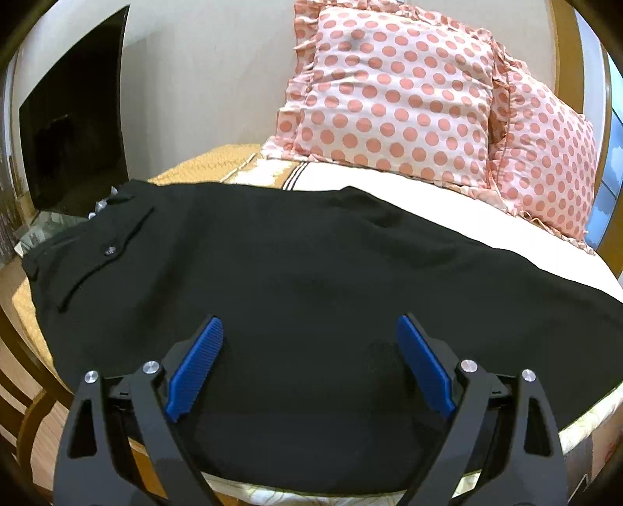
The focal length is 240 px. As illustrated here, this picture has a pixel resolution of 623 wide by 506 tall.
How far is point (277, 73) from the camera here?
463mm

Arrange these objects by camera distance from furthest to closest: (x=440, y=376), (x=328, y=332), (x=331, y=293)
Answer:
(x=331, y=293) → (x=328, y=332) → (x=440, y=376)

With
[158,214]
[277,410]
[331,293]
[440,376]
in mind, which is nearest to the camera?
[440,376]

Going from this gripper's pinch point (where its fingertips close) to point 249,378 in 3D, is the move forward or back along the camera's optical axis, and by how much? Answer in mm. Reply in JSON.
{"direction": "back", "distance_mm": 27}

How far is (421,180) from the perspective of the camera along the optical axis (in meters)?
0.415

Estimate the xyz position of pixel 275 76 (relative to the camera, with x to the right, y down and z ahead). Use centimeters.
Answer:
(-8.8, -44.2, 46.7)

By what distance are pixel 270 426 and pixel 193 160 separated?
1.564 feet

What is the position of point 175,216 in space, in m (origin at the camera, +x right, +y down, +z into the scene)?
(-0.116, -0.032, 0.179)

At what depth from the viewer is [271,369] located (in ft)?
0.357

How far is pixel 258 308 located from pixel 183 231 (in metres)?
0.091

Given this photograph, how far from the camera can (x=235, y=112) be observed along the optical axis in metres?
0.534

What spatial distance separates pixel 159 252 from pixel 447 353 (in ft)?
0.600

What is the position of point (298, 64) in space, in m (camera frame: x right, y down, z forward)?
(-0.029, -0.446, 0.430)

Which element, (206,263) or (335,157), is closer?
(206,263)

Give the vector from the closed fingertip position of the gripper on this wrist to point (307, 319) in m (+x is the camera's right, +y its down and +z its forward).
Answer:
(-0.002, 0.003, 0.005)

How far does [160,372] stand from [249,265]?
0.105 m

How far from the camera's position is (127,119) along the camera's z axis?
55.2 centimetres

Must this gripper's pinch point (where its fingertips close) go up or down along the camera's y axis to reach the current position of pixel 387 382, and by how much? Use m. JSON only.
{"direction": "down", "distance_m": 0.031}

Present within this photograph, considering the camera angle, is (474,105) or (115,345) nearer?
(115,345)

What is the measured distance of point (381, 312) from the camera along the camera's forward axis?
0.478 feet

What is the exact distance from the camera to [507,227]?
31.1 centimetres

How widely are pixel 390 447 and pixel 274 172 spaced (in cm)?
37.1

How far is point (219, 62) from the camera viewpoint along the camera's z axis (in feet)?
1.481

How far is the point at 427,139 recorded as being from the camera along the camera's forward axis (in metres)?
0.376

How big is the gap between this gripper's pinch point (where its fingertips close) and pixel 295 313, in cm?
1.2

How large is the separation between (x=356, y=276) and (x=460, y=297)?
0.089 metres
